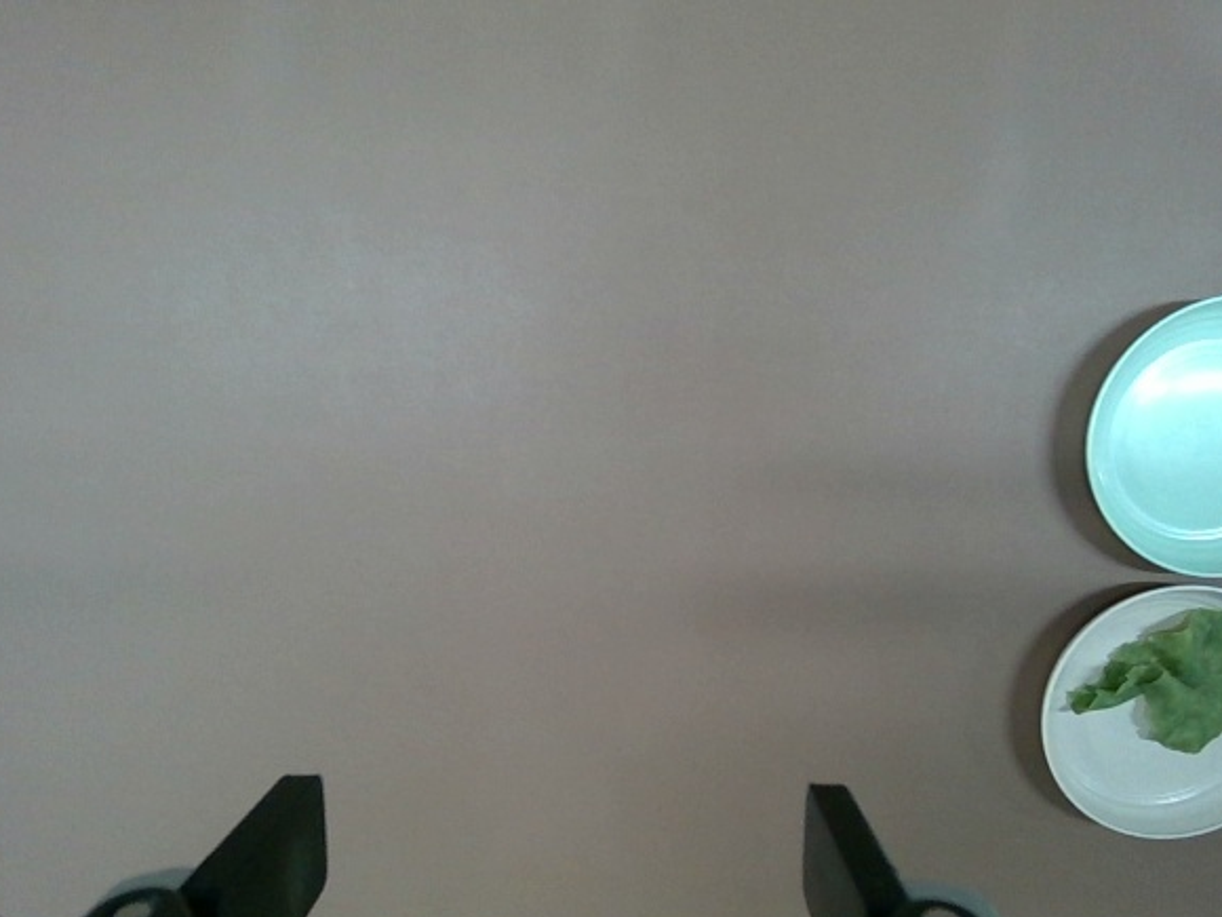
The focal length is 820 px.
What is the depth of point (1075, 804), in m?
0.613
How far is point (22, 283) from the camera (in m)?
0.590
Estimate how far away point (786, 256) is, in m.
0.578
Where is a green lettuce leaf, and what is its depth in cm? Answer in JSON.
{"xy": [1204, 673], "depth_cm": 60.4}
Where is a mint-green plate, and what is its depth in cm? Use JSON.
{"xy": [1189, 410], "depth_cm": 57.9}
